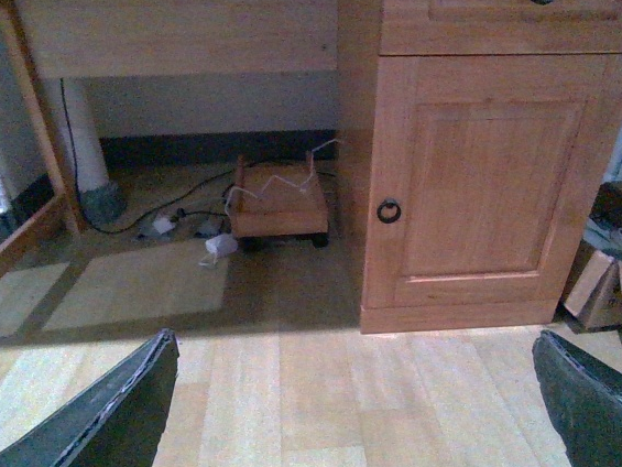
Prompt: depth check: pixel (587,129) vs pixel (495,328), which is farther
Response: Pixel (495,328)

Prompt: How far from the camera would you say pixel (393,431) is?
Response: 70.5 centimeters

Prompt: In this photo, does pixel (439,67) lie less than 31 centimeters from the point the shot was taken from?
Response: No

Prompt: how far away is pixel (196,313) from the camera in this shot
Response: 99.1 centimeters

